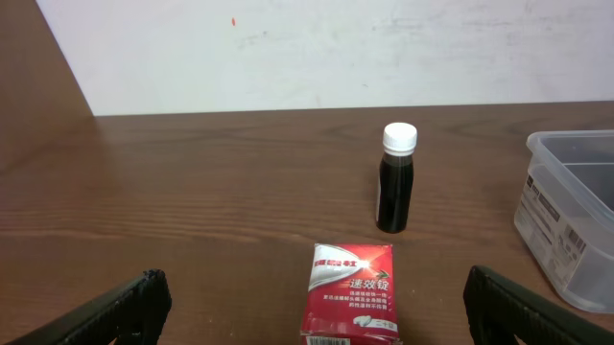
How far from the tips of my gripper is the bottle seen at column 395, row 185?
22.1 centimeters

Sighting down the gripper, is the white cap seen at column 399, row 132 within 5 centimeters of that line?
no

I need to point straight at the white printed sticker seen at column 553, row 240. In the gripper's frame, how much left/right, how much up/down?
19.8 centimeters to the right and 8.6 centimeters down

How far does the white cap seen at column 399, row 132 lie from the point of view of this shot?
27.4 centimeters

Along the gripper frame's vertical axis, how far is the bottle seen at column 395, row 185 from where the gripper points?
7.0 centimeters down

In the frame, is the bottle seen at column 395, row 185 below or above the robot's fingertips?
above

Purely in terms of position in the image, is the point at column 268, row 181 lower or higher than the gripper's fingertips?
higher

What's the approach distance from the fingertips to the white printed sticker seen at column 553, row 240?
13.0 centimeters

